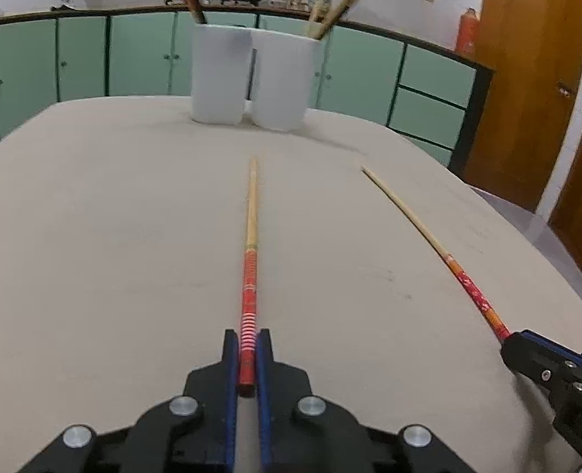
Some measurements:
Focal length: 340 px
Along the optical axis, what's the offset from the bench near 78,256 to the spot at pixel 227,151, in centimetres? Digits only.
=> 15.8
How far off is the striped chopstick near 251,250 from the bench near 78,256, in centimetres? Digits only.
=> 9.5
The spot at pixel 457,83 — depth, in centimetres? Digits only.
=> 142.9
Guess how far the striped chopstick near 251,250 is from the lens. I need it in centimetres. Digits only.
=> 18.2
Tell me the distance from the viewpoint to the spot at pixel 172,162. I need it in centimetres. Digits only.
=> 27.5
